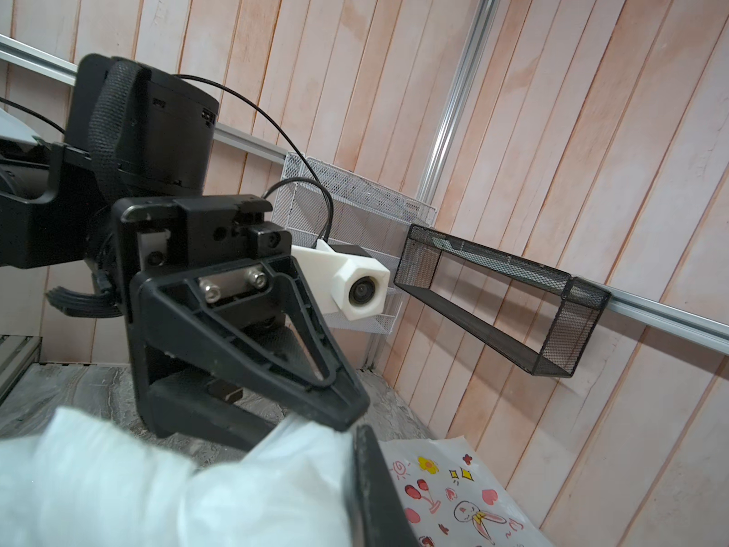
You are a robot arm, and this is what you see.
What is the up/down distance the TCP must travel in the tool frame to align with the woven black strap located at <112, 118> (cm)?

8.3 cm up

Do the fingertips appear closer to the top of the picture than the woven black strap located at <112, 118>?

no

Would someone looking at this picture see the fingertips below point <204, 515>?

no

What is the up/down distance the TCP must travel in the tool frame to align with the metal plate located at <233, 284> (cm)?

2.3 cm up

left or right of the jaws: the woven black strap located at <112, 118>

left

